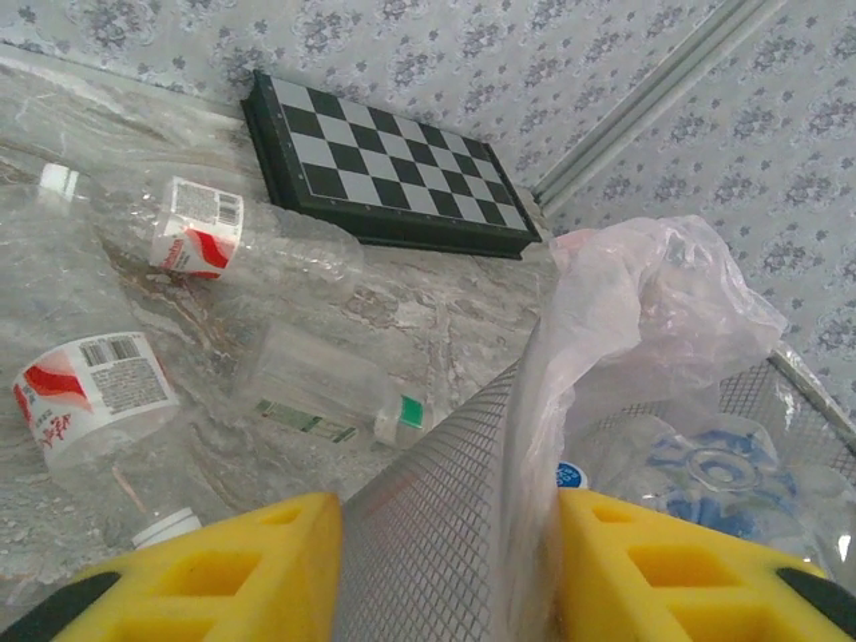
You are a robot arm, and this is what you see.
8.3 cm forward along the gripper axis — would that still leave it short of the white cap at [179, 522]? (yes/no)
Yes.

Quick one: is the bottle at [298, 381] leftward of the tool tip? (yes/no)
Yes.

how far to strafe and how far to raise or lower to aim at the white cap at [179, 522]
Reply in plain English.
Along its own axes, the gripper should go toward the white cap at [179, 522] by 13.8 cm left and 14.3 cm down.

How far does the arm still need to advance before the fingertips are even with the bottle at [298, 381]? Reply in plain English.
In the pointing direction, the distance still to close between the jaws and the bottle at [298, 381] is 22.5 cm.

